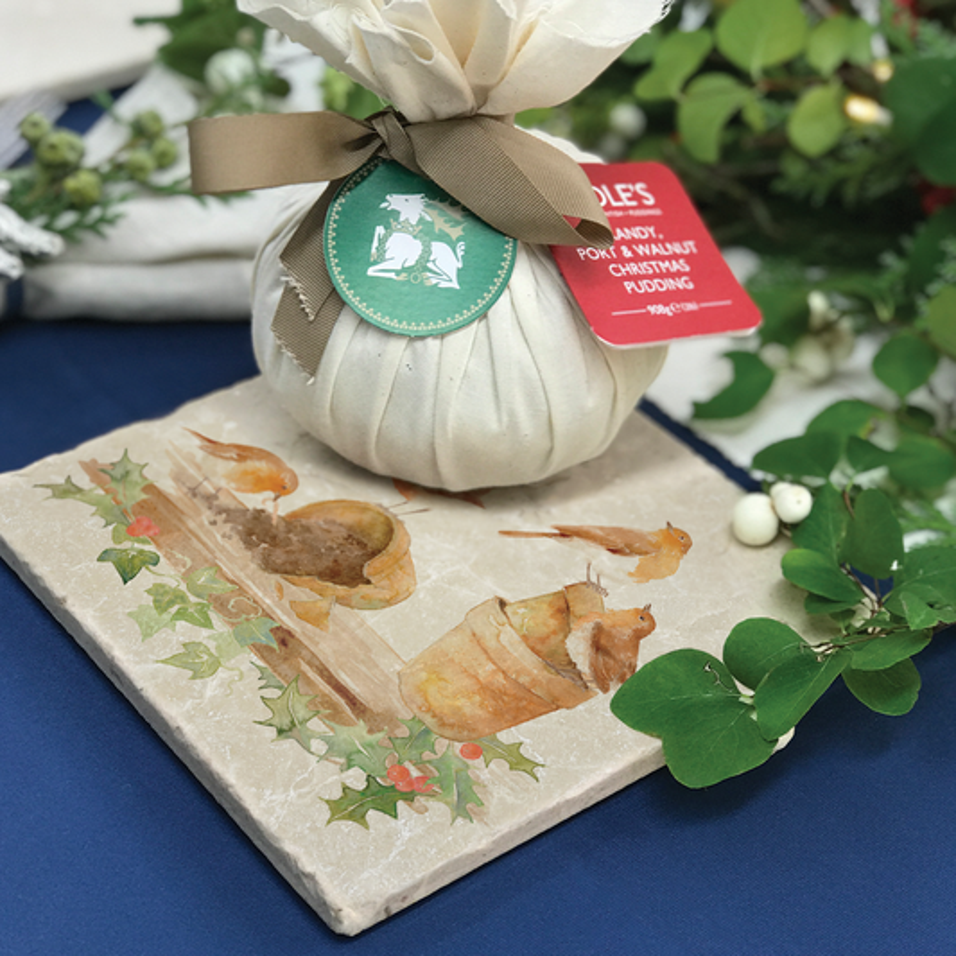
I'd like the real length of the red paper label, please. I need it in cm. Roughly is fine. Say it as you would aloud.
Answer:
seven centimetres
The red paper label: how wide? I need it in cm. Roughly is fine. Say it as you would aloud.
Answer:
five centimetres
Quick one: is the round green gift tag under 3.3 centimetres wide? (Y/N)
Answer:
N
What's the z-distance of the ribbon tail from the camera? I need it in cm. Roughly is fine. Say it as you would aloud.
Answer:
fifty-five centimetres
